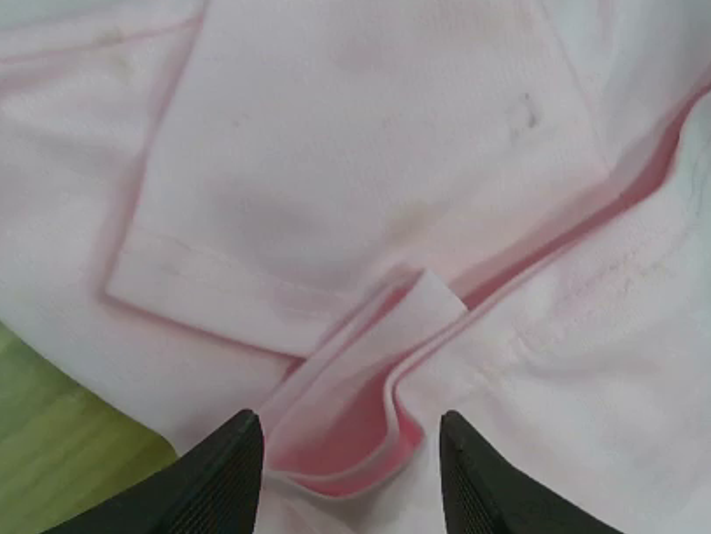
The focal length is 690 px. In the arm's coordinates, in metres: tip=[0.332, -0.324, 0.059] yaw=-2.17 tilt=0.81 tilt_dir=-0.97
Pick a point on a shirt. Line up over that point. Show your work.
Shirt: at (391, 139)
Going straight down, the gripper lands at: (310, 399)
Gap right in the picture ≈ 0.020 m
Gap up in the picture ≈ 0.065 m
Picture right, in the arm's axes = (cos(yaw), sin(yaw)) = (cos(-2.17), sin(-2.17)) = (-0.564, -0.826)
Picture up, in the arm's axes = (-sin(yaw), cos(yaw)) = (0.826, -0.564)
Move = gap right × picture right + gap up × picture up = 0.020 × (-0.564, -0.826) + 0.065 × (0.826, -0.564) = (0.042, -0.053) m
Target = tip + move = (0.332, -0.324) + (0.042, -0.053) = (0.374, -0.377) m
Distance to move = √(0.042² + (-0.053)²) = 0.068 m
Lined up before the move (within 0.02 m)? 0.068 ≥ 0.02, so no
